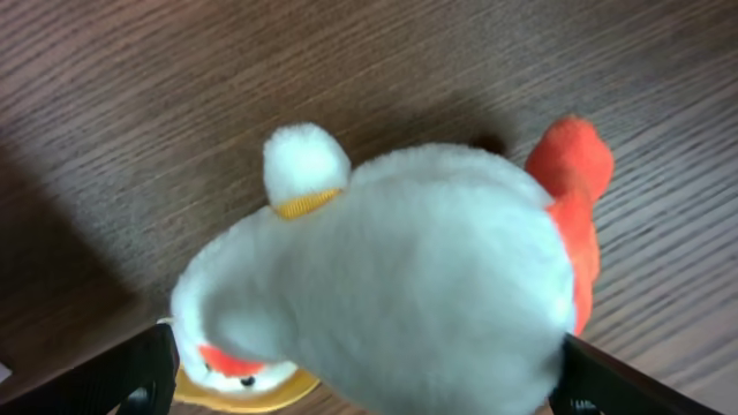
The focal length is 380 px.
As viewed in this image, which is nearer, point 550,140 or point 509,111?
point 550,140

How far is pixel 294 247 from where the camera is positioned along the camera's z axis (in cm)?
10.1

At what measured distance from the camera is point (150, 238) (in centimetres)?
13.7

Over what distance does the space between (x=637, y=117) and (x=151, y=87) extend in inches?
7.36

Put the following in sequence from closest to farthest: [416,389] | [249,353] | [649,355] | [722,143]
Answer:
[416,389] → [249,353] → [722,143] → [649,355]

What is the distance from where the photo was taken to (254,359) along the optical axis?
107 mm

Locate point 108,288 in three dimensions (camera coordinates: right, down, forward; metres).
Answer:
(-0.096, 0.031, 0.139)

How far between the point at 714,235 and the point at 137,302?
253mm

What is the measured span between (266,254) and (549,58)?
0.13 meters

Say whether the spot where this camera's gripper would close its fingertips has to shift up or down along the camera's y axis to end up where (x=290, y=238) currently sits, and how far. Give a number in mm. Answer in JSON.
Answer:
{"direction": "up", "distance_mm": 26}

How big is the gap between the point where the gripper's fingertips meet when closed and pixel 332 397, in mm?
85

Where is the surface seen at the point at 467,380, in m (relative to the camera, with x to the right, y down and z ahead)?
(0.021, 0.036, 0.078)

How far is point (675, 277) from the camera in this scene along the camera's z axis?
0.17 metres

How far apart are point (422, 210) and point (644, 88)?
12.9 centimetres

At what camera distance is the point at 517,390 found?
0.258 ft

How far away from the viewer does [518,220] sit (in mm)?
84

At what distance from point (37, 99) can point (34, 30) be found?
0.069ft

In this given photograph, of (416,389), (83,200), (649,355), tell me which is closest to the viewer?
(416,389)

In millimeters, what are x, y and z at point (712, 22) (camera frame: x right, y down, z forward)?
(139, -73, 149)

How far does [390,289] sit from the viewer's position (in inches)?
3.33

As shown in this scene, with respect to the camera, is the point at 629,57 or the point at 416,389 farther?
the point at 629,57

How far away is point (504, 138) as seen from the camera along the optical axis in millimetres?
147

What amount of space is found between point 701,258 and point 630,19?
0.384ft

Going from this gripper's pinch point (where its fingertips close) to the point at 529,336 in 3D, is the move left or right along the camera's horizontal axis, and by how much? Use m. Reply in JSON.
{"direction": "right", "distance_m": 0.035}

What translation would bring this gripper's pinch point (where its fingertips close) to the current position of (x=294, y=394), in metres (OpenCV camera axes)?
(-0.023, 0.027, 0.028)

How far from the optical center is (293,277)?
98 mm
